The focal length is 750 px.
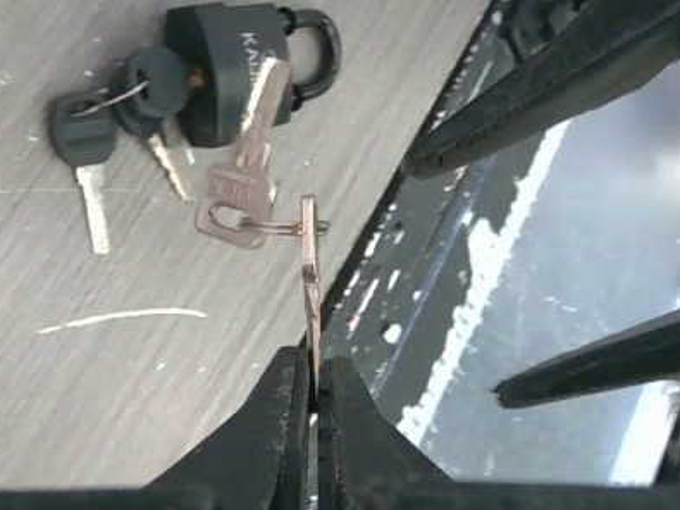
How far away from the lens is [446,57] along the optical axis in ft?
1.50

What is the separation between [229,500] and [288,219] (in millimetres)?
304

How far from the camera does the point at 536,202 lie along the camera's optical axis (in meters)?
0.55

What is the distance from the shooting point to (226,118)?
304mm

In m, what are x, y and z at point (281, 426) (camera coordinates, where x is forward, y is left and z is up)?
(0.100, 0.008, -0.023)

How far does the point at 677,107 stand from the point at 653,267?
158mm

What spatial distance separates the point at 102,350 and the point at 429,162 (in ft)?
0.65

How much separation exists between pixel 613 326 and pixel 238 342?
0.45m

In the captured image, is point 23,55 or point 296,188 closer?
point 23,55

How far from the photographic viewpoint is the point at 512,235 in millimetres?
533

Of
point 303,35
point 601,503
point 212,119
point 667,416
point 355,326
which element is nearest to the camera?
point 601,503

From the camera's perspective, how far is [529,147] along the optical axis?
0.54 metres

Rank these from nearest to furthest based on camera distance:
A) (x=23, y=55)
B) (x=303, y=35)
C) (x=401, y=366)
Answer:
(x=23, y=55)
(x=303, y=35)
(x=401, y=366)

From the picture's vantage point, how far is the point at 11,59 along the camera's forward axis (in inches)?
10.42

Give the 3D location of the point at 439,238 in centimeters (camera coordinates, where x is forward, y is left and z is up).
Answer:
(47.3, -6.3, 1.0)

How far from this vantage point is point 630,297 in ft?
2.35

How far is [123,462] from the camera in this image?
321mm

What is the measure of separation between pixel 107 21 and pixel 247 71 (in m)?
0.06

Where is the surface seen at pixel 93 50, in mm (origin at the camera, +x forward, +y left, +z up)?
(287, 95, 79)

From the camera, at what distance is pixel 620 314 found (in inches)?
27.67

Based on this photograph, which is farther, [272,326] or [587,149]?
[587,149]

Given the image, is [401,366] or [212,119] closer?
[212,119]

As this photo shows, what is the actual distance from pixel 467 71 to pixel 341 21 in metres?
0.12
